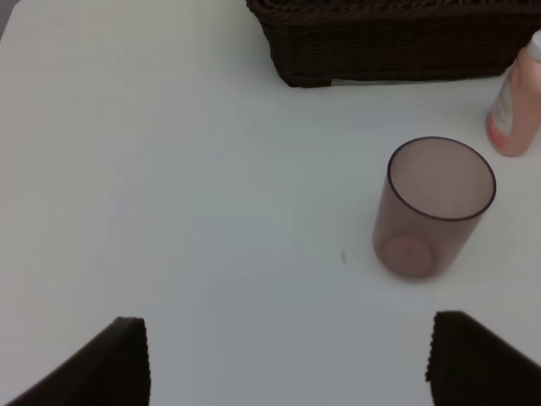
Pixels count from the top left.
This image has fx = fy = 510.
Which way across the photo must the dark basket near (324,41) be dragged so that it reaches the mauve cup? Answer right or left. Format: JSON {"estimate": "right"}
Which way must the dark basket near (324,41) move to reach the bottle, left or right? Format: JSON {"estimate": "right"}
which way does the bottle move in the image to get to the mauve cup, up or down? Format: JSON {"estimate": "down"}
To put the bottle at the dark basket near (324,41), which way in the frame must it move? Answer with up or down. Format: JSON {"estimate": "up"}
